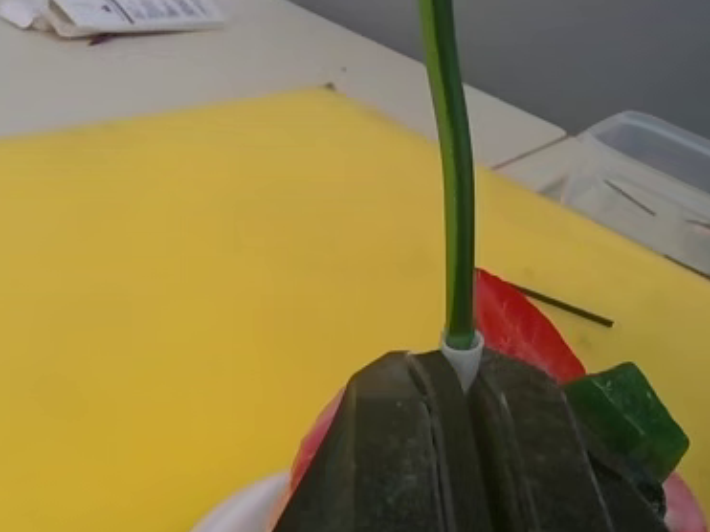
Operator: Compute the depth of the spot at pixel (609,155) in camera coordinates. Round it.
Robot: About 18 inches.
Operator: how far away is the spot at pixel (626,199) from the camera in this shot
Round it.
Robot: About 19 inches.
Operator: How far off is the spot at pixel (92,37) from whoever took this picture? Round it.
Robot: About 21 inches.
Operator: Tell me which of the spot at pixel (332,94) and the spot at pixel (663,418) sits nearer to the lens.
Robot: The spot at pixel (663,418).
